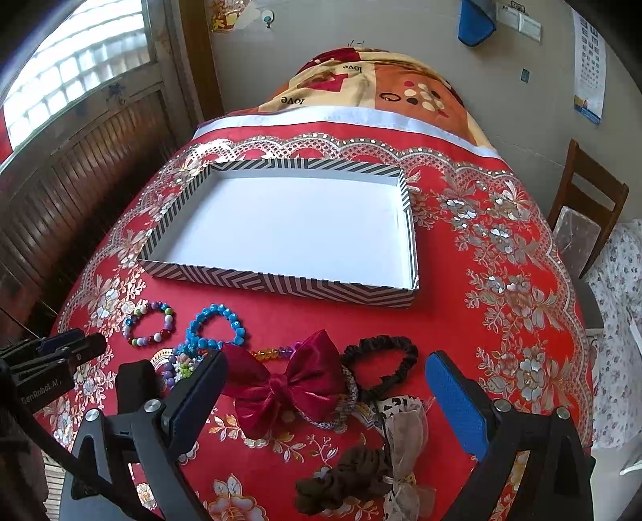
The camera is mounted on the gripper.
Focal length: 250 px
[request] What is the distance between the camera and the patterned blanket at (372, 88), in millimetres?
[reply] 456 mm.
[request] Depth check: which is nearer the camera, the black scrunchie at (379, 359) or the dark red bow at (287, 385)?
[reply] The dark red bow.
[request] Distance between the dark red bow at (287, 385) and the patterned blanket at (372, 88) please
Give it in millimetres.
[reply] 641 mm.
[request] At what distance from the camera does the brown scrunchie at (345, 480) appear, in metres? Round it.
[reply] 0.13 m.
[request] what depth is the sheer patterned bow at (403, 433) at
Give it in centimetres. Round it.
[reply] 14 cm.
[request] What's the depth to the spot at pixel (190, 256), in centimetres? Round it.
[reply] 30 cm.
